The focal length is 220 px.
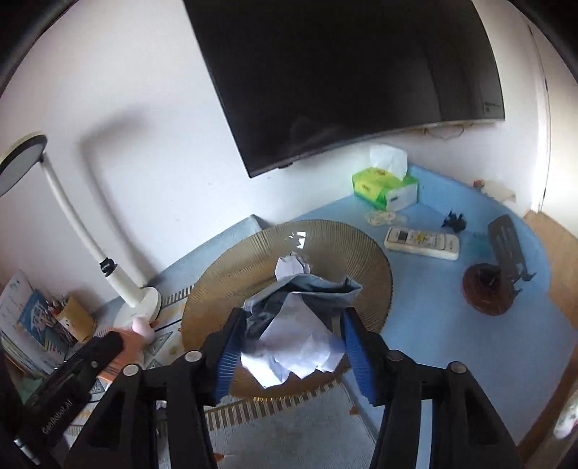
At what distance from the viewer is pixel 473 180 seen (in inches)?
24.86

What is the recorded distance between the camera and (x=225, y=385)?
0.073 metres

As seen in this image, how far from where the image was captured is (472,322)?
20.3cm

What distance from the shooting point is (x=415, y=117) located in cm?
35.1

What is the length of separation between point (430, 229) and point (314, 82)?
0.328 metres

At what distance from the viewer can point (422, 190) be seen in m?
0.401

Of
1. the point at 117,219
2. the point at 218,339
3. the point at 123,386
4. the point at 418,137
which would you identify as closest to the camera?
the point at 123,386

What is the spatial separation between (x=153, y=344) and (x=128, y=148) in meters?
0.384

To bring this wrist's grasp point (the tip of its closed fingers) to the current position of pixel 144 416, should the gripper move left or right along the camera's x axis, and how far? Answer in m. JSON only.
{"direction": "left", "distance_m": 0.050}

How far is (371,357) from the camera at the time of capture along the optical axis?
7.4 cm

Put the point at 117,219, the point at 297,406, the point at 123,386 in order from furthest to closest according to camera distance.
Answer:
the point at 117,219 > the point at 297,406 > the point at 123,386

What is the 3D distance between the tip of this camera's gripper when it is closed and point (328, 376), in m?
0.079

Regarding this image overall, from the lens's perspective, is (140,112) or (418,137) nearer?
(140,112)

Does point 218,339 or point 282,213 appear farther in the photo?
point 282,213

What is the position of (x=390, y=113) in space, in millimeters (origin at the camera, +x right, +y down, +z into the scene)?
(192, -275, 336)

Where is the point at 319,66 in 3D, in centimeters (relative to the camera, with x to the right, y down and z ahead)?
(4.6, -30.7, 26.3)

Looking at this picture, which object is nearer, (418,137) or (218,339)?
(218,339)

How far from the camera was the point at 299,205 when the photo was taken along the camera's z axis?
50.8cm

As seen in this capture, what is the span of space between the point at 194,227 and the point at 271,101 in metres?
0.307

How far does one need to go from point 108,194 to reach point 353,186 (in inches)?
22.45

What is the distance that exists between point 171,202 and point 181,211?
3.1cm

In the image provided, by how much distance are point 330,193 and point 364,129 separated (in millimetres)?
193

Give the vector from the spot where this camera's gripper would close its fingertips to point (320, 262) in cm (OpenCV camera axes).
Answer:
(4.2, -2.6, 19.1)

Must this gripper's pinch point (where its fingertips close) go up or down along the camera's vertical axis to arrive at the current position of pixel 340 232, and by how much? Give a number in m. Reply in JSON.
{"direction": "up", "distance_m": 0.068}

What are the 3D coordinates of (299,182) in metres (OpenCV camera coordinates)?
(0.018, -0.161, 0.477)

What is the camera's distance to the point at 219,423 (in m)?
0.205

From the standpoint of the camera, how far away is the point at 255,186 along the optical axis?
454mm
